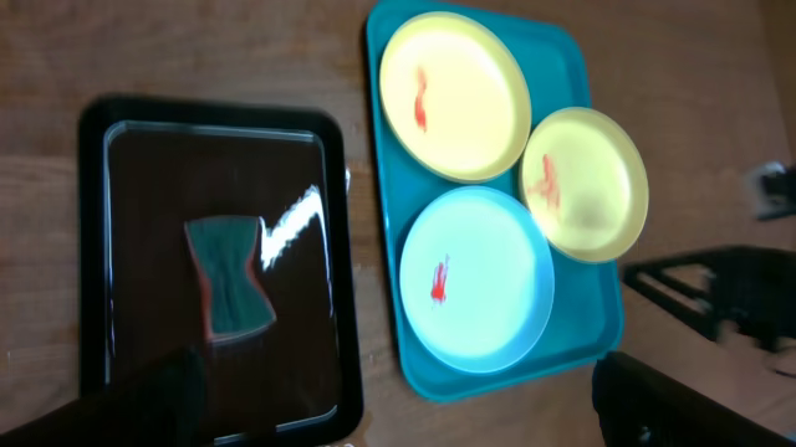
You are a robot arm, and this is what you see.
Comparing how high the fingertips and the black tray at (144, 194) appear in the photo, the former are lower.
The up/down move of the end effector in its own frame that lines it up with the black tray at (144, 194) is 4 centimeters down.
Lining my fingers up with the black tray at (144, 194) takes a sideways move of 20 centimeters to the left.
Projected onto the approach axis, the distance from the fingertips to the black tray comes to 22 centimeters.
